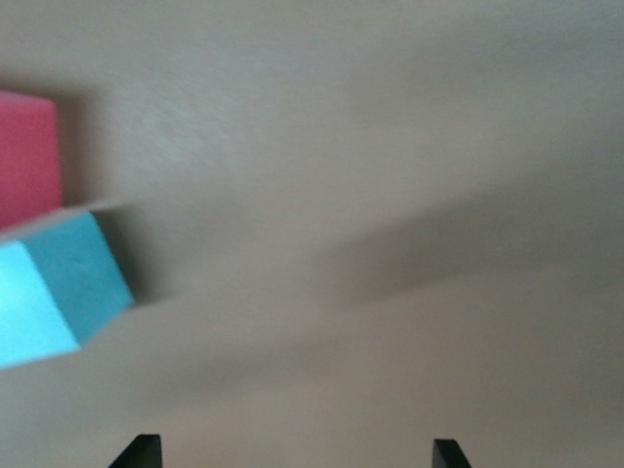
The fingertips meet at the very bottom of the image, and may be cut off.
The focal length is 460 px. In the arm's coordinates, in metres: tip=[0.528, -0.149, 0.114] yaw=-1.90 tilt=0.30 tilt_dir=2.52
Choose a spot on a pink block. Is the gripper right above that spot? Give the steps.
Pink block: pixel (2, 184)
Where the gripper would land: (326, 319)
Offset right in the image: about -0.147 m
Offset up in the image: about 0.088 m
Image right, in the arm's axes = (cos(yaw), sin(yaw)) = (cos(-1.90), sin(-1.90)) = (-0.323, -0.946)
Image up, in the arm's axes = (-sin(yaw), cos(yaw)) = (0.946, -0.323)
Move = offset right * image right + offset up * image up = -0.147 * (-0.323, -0.946) + 0.088 * (0.946, -0.323) = (0.131, 0.111) m
New position = tip + move = (0.528, -0.149) + (0.131, 0.111) = (0.659, -0.038) m
Distance to move = sqrt(0.131^2 + 0.111^2) = 0.172 m
Lined up (within 0.02 m)? 0.172 >= 0.02, so no
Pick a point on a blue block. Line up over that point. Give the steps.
Blue block: pixel (29, 299)
Where the gripper would land: (326, 319)
Offset right in the image: about -0.139 m
Offset up in the image: about 0.035 m
Image right, in the arm's axes = (cos(yaw), sin(yaw)) = (cos(-1.90), sin(-1.90)) = (-0.323, -0.946)
Image up, in the arm's axes = (-sin(yaw), cos(yaw)) = (0.946, -0.323)
Move = offset right * image right + offset up * image up = -0.139 * (-0.323, -0.946) + 0.035 * (0.946, -0.323) = (0.078, 0.120) m
New position = tip + move = (0.528, -0.149) + (0.078, 0.120) = (0.606, -0.029) m
Distance to move = sqrt(0.078^2 + 0.120^2) = 0.143 m
Lined up to begin with (within 0.02 m)? 0.143 >= 0.02, so no
